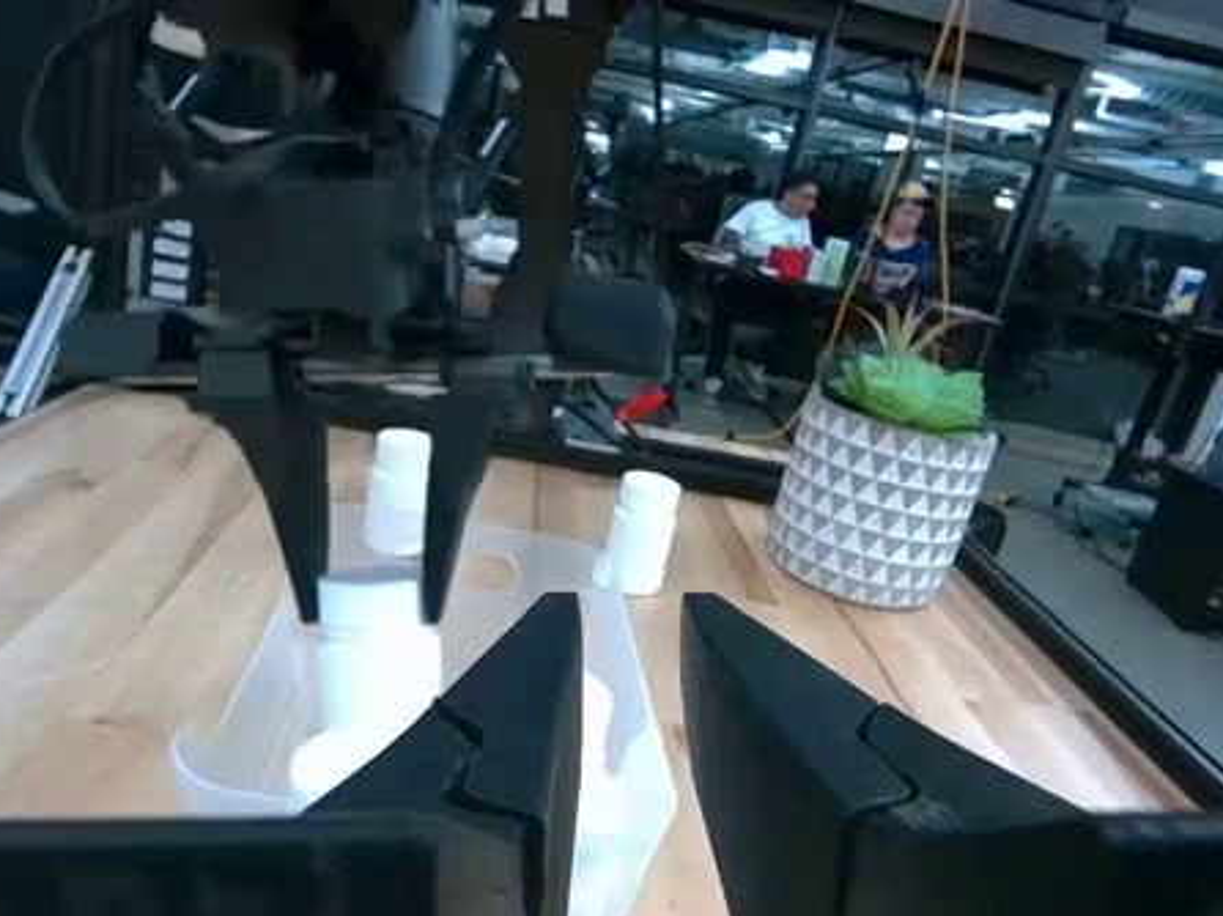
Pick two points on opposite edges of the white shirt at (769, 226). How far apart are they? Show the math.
True span ~ 27.6 cm
Edge pixels: (735, 234), (804, 218)
Span in pixels = sqrt((804 - 735)**2 + (234 - 218)**2) = 71 px
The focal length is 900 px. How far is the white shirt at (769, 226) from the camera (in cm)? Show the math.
Depth = focal length * true span / span in pixels = 900 * 27.6 / 71 = 349.9 cm
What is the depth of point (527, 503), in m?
0.677
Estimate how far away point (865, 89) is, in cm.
371.3
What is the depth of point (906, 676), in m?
0.524
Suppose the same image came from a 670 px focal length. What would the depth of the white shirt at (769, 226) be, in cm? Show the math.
Depth = focal length * true span / span in pixels = 670 * 27.6 / 71 = 260.5 cm
